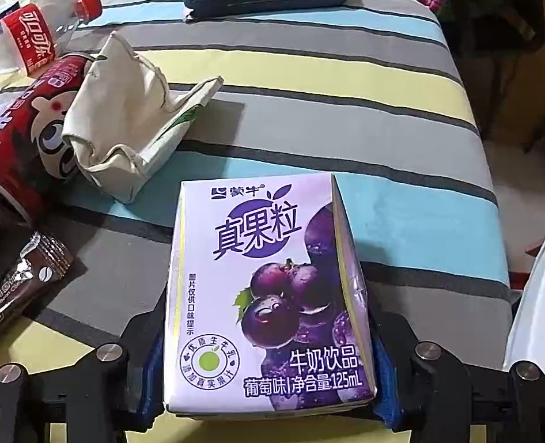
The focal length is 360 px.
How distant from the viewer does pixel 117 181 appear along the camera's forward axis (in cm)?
12.9

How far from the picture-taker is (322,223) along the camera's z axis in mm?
98

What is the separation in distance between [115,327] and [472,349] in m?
0.133

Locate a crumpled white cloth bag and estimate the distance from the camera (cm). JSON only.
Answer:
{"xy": [122, 126], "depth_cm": 14.0}

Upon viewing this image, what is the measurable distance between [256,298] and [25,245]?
0.392 ft

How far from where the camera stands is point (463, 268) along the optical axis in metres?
0.129

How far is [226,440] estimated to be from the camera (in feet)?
0.323

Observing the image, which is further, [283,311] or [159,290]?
[159,290]

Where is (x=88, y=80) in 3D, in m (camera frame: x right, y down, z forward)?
(-0.082, -0.062, 0.134)

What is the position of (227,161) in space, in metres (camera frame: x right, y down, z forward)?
(-0.021, -0.029, 0.166)

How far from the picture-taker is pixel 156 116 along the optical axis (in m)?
0.159

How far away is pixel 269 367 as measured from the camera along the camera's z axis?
0.251 ft

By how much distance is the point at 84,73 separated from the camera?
0.480 feet

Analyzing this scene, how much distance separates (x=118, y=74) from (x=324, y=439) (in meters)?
0.175

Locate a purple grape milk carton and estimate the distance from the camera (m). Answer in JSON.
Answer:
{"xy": [272, 299], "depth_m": 0.086}

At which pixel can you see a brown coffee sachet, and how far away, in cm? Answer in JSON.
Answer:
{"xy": [12, 293], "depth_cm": 12.0}

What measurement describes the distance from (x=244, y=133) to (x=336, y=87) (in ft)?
0.219

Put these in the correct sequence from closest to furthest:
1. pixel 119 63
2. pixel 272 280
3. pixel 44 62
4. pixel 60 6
pixel 272 280 < pixel 119 63 < pixel 44 62 < pixel 60 6

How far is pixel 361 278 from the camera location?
9.1 centimetres

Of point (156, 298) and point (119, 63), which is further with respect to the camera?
point (119, 63)
